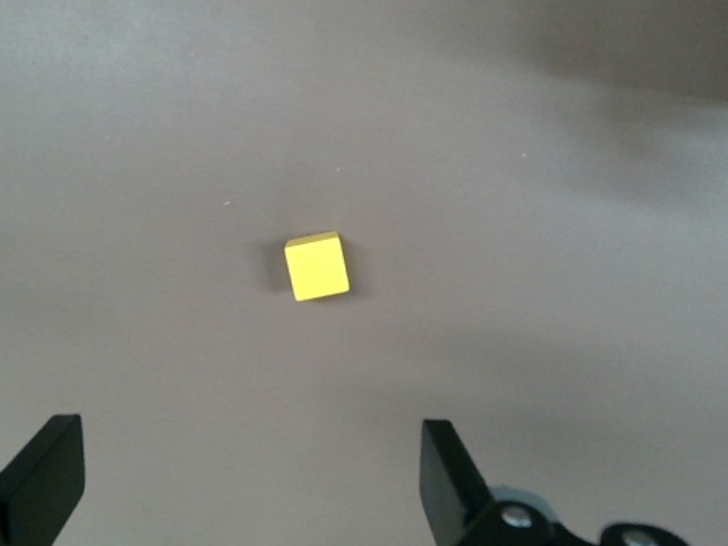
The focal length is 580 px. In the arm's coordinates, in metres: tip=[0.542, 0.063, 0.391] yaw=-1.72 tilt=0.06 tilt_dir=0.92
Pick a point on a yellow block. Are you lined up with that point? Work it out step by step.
Yellow block: pixel (316, 259)
Spot straight below the gripper: (300, 257)
Gap right in the picture ≈ 0.013 m
Gap up in the picture ≈ -0.002 m
Picture right, in the arm's axes = (cos(yaw), sin(yaw)) = (cos(-1.72), sin(-1.72)) = (-0.149, -0.989)
Picture up, in the arm's axes = (-sin(yaw), cos(yaw)) = (0.989, -0.149)
Move = gap right * picture right + gap up * picture up = 0.013 * (-0.149, -0.989) + (-0.002) * (0.989, -0.149) = (-0.004, -0.013) m
Goal = tip + move = (0.542, 0.063) + (-0.004, -0.013) = (0.538, 0.050) m
Length of the move = sqrt((-0.004)^2 + (-0.013)^2) = 0.014 m
Lined up (within 0.02 m)? 0.014 < 0.02, so yes
